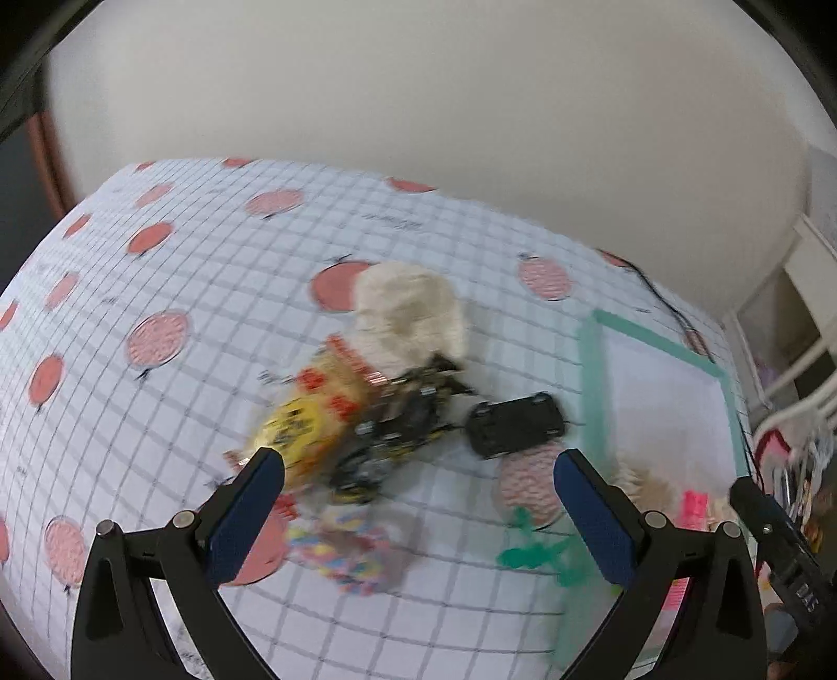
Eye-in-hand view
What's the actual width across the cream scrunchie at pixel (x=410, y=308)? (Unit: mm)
81 mm

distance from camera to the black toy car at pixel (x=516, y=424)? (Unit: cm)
19.3 cm

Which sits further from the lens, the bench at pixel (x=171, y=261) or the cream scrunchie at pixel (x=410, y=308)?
the bench

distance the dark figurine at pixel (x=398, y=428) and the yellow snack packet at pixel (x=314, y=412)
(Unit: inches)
1.8 in

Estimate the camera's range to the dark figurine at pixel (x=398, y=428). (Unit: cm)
17.0 cm

